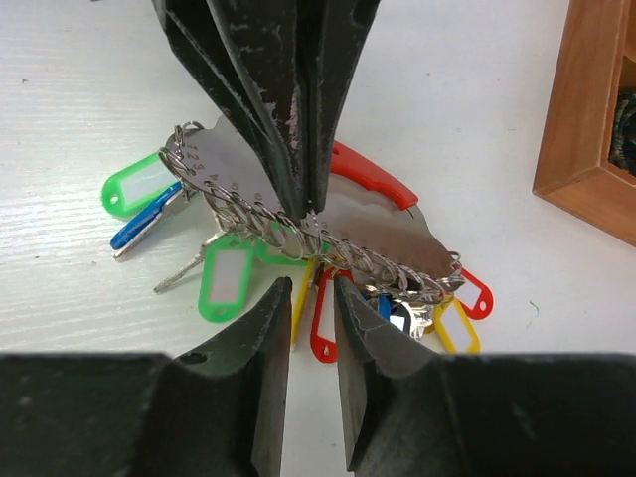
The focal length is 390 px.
### Would denying that the green-tagged key at (x=131, y=188) is to the left of the yellow-tagged key at (x=451, y=323) be a mistake?
Yes

### Cropping away the half of the image without the yellow-tagged key at (x=451, y=323), which half would be kept, left or right?
Right

### If the gripper's shell got scuffed by the blue-tagged key at (x=171, y=201), which side, left or right in the camera's view, would the scuff least likely be on?
Right

### Which edge of the green-tagged key at (x=131, y=188), right or left as the camera sees it, should a person grab to hold it at the end farthest from the gripper?
Left

